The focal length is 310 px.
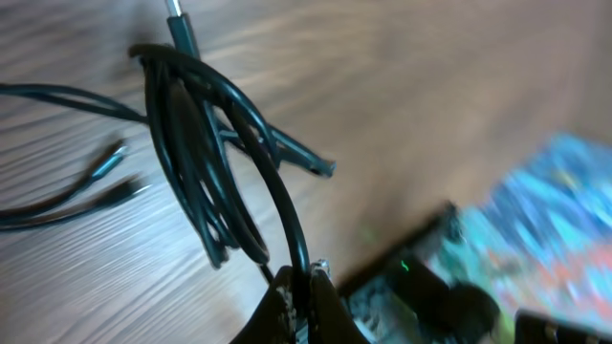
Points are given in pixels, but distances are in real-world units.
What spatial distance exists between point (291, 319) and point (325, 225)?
12.53 inches

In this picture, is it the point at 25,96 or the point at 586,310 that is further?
the point at 586,310

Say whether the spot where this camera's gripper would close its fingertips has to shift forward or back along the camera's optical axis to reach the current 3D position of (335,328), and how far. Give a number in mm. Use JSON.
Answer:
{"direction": "back", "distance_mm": 36}

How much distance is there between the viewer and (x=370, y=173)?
0.387 metres

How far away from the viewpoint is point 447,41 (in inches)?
14.18

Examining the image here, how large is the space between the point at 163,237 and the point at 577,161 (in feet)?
2.985

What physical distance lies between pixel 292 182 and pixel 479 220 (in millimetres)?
991

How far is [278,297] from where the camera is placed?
2.80 inches

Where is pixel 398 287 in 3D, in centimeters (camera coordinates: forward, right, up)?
(43.7, 12.9, -16.2)

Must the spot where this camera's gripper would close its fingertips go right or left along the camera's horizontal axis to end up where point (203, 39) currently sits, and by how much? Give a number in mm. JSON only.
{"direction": "left", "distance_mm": 73}

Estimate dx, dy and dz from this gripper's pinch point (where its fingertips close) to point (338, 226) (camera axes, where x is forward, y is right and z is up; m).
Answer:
(0.301, 0.040, -0.035)

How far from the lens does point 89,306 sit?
25.9cm

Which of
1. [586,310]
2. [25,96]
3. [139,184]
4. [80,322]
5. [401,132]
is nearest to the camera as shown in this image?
[25,96]

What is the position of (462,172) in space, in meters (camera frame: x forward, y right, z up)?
(0.516, 0.259, 0.000)

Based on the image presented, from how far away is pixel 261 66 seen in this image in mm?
252

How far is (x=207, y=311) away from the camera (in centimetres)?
33.6

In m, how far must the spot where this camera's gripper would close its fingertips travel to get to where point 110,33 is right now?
0.195

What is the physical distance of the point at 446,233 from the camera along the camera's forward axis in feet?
1.735

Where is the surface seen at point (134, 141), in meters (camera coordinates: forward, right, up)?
(0.225, -0.126, 0.022)

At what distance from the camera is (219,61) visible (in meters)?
0.233

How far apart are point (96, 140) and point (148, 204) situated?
2.53 inches

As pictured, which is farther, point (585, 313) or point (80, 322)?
point (585, 313)

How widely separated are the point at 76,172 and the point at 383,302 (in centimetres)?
41.7

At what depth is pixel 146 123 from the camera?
22.4cm

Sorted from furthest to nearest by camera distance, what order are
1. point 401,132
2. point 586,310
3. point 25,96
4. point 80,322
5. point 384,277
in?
point 586,310, point 384,277, point 401,132, point 80,322, point 25,96

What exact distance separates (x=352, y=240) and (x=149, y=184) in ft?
0.900

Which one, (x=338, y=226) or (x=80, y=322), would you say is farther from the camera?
(x=338, y=226)
